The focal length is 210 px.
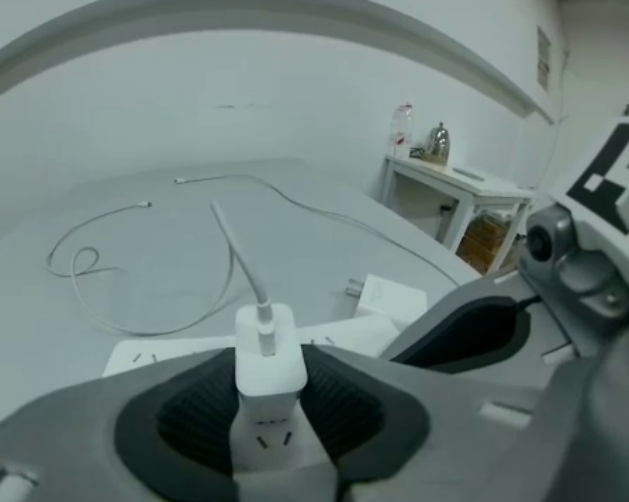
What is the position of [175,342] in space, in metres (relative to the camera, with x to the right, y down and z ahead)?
(-0.099, 0.069, 0.126)

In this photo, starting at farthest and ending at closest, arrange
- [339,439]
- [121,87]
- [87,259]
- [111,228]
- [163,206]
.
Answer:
[121,87]
[163,206]
[111,228]
[87,259]
[339,439]

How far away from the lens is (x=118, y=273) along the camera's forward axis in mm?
202

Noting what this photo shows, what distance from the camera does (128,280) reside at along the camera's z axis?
0.197 metres

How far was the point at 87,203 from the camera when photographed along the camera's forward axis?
38.4cm

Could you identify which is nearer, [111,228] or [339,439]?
[339,439]

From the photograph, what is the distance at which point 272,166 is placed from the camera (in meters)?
0.750

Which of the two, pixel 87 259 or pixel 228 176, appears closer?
pixel 87 259

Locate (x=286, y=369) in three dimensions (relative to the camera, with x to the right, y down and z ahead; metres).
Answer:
(-0.012, 0.059, 0.097)

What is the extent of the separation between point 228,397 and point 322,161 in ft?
3.612

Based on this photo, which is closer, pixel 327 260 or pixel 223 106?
pixel 327 260

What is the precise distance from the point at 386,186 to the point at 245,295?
119.1 cm

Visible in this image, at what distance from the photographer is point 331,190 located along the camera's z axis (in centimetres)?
54.2

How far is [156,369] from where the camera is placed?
0.218 ft

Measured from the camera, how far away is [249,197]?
0.457 m

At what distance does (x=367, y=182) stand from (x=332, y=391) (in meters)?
1.236

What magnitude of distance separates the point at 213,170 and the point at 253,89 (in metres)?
0.451

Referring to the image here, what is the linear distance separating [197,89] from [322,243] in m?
0.910

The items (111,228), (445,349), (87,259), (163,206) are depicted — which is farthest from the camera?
(163,206)

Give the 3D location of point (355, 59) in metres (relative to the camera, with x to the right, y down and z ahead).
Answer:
(0.239, -0.912, 0.828)

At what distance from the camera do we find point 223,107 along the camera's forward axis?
75.7 cm

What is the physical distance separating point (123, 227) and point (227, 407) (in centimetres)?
40.0

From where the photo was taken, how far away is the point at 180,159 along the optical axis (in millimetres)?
792
